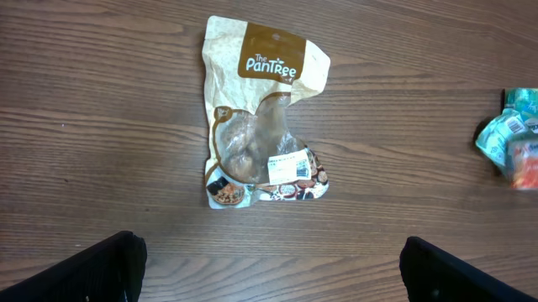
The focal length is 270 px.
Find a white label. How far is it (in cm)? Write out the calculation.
Position in the image: (288, 166)
Endpoints: (268, 170), (308, 164)
Apparent span = √((308 - 268)² + (170 - 164)²) = 40 px
Physical span ≈ 4.6 cm
Depth = focal length × physical span / apparent span = 270 × 4.6 / 40 = 31.1 cm
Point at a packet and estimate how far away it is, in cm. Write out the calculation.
Position in the image: (266, 65)
Endpoints: (266, 27), (266, 200)
Apparent span = 200 - 27 = 173 px
Physical span ≈ 19.5 cm
Depth = focal length × physical span / apparent span = 270 × 19.5 / 173 = 30.4 cm
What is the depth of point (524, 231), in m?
0.469
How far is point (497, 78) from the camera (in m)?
0.458
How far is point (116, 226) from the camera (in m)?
0.312
